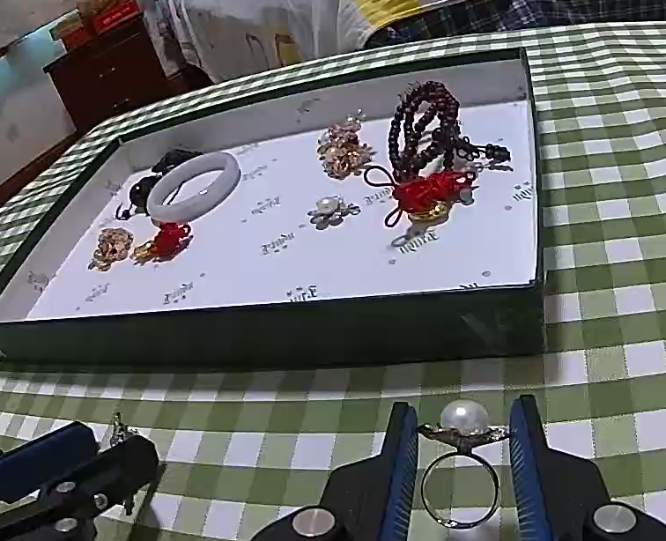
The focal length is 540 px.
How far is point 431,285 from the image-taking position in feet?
0.720

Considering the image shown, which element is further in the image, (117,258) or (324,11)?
(324,11)

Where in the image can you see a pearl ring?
(462,460)

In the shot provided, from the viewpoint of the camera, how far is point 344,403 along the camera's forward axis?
0.193 m

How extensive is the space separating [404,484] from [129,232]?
12.29 inches

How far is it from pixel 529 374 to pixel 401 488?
10.1 centimetres

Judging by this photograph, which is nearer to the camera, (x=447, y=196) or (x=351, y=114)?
(x=447, y=196)

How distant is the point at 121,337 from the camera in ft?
0.753

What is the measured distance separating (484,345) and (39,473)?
0.566 feet

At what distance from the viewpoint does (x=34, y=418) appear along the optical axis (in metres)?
0.252

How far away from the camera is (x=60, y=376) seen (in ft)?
0.881

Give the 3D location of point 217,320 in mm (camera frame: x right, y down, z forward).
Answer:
(-44, 18, 201)

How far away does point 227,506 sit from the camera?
0.176 metres

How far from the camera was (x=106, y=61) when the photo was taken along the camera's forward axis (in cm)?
198.2

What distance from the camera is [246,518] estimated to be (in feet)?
0.559

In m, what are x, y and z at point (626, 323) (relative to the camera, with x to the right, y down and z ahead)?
(0.104, 0.019, 0.173)

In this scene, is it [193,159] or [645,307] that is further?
[193,159]

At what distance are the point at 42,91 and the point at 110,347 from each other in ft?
8.305
